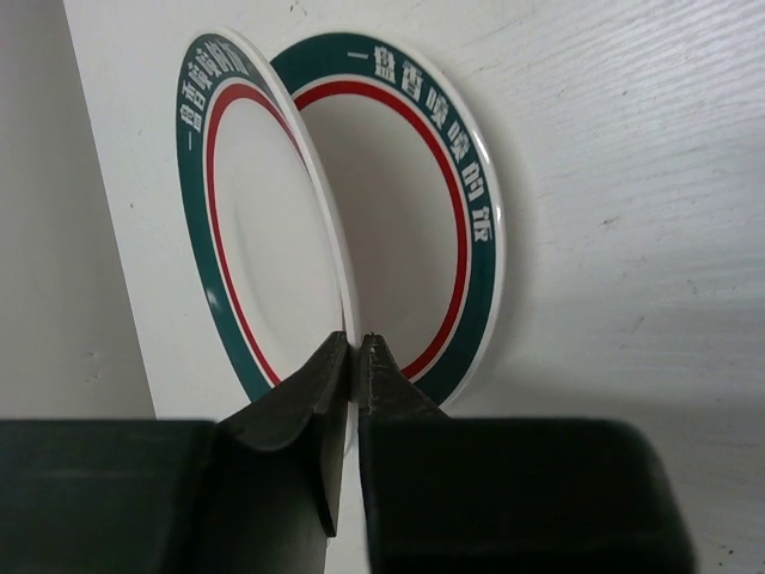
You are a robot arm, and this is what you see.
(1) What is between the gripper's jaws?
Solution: The edge of a tilted plate is between the gripper's jaws.
(2) Say how far the tool tip is from the green-rimmed plate located at (281, 229).
Solution: About 90 mm.
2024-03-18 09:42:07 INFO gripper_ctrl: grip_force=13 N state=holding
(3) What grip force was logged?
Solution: 13 N
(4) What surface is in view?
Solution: a white, wood-grained surface
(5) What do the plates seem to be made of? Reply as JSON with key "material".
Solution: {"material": "ceramic or melamine"}
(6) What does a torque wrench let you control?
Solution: how tightly a fastener is turned
